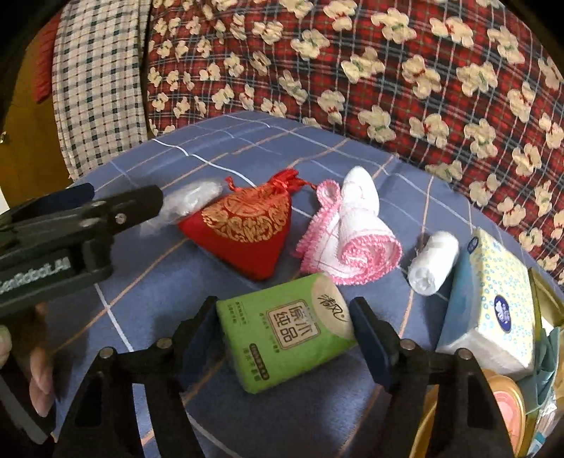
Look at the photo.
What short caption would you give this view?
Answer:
Small items on a blue checked cloth
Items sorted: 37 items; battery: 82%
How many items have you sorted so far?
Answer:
37 items
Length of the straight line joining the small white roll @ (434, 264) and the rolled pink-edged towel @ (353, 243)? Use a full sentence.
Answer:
A string stretched from the small white roll @ (434, 264) to the rolled pink-edged towel @ (353, 243) would measure 3.1 inches.
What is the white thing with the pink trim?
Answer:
A rolled-up towel or cloth
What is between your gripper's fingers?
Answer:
A green packet
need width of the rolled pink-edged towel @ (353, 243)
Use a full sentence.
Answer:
The estimated width of the rolled pink-edged towel @ (353, 243) is 2.6 inches.
